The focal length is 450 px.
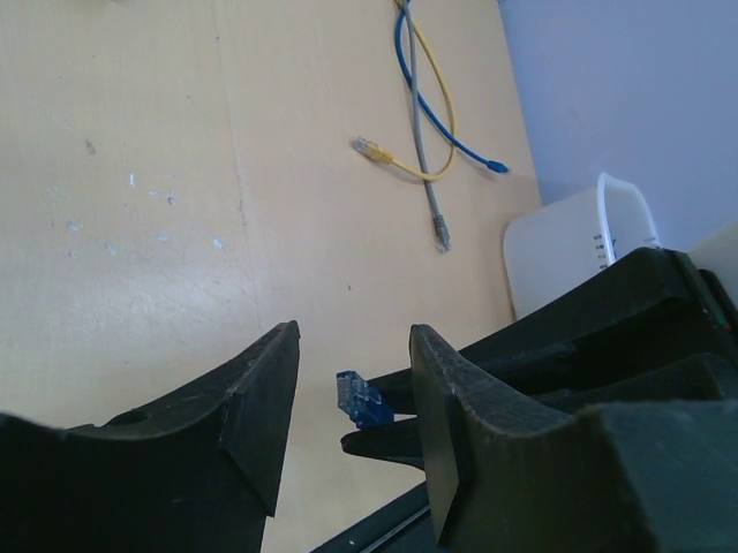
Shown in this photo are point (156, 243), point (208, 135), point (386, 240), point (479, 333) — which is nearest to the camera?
point (156, 243)

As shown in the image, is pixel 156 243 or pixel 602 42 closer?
pixel 156 243

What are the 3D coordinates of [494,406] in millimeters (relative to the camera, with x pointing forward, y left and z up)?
(79, -21, -22)

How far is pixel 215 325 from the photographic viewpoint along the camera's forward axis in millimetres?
302

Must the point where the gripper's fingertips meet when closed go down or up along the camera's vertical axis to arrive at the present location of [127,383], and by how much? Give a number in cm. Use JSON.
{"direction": "down", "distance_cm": 4.1}

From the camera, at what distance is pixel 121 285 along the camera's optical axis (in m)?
0.264

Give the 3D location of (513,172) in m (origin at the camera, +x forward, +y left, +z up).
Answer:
(0.706, -0.222, 0.174)

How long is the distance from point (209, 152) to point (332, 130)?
0.136m

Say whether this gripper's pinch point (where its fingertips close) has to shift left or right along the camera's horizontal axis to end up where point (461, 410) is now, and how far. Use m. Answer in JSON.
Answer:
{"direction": "right", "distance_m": 0.021}

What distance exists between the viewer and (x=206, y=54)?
1.104ft

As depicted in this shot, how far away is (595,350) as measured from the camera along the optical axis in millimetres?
151

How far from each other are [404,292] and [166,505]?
398 mm

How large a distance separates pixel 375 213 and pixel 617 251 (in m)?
0.466

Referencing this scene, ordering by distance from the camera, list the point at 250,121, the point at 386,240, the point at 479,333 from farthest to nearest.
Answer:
the point at 479,333 → the point at 386,240 → the point at 250,121

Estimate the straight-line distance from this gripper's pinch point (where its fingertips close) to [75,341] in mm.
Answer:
181

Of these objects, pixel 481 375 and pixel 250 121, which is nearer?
pixel 481 375

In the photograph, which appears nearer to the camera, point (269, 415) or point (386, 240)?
point (269, 415)

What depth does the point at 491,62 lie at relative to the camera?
729mm

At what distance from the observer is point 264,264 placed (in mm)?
340

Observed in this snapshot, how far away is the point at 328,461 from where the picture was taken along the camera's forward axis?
1.145 feet

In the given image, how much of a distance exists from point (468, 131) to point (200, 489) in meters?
0.624

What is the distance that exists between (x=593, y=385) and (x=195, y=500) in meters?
0.143

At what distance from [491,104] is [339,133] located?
1.216 ft

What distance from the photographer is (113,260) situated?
0.865ft

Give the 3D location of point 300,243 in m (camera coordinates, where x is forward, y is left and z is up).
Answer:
(0.369, 0.059, 0.032)

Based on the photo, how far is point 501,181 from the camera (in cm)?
66.7

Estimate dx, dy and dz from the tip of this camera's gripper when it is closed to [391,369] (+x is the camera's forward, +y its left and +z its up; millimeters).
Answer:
(270, -24, -64)
